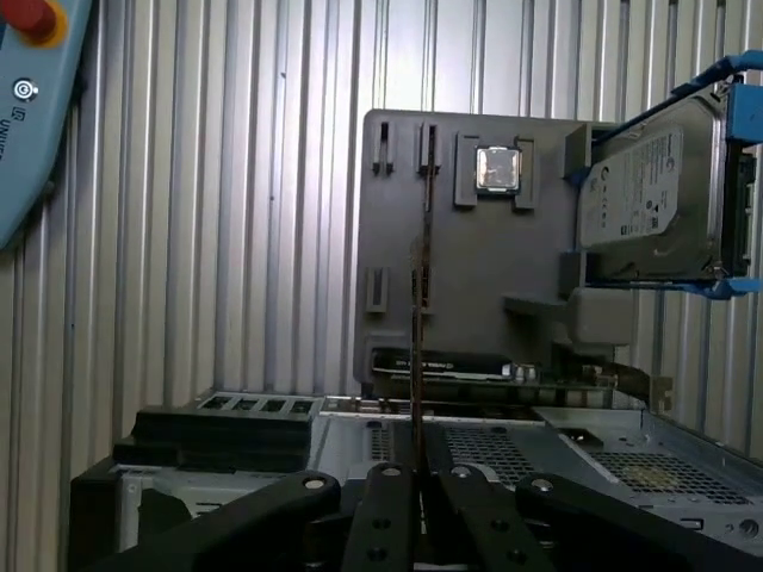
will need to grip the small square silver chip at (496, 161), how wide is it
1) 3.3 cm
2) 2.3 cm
1
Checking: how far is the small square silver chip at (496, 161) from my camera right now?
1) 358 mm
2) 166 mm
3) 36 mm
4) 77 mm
1
